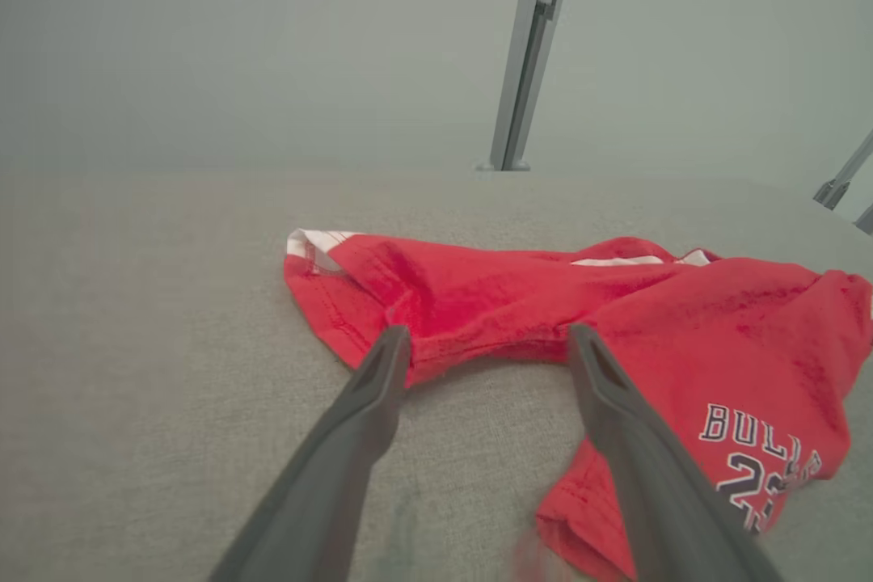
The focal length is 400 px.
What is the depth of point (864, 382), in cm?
27.5
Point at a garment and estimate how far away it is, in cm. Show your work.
Pixel: (740, 336)
Opposite edges: (330, 232), (844, 417)
Apparent size = sqrt((844 - 330)^2 + (417 - 232)^2) = 546 px
Real size: about 29.8 cm
Depth = focal length * real size / apparent size = 400 * 29.8 / 546 = 21.8 cm
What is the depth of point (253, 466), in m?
0.165
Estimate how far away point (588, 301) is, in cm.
22.1
